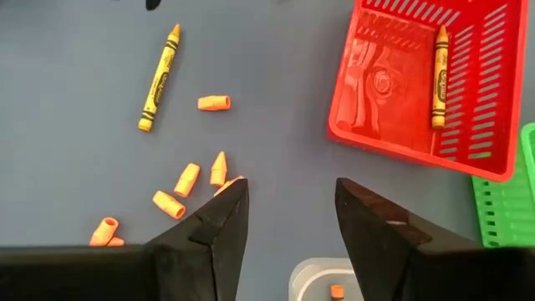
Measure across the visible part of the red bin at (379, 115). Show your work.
Real size ≈ 11.4 cm
Edges: (339, 73), (521, 91)
Apparent size = √((521 − 339)² + (91 − 73)²) = 183 px
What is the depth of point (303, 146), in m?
0.21
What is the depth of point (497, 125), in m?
0.17
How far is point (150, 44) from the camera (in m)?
0.22
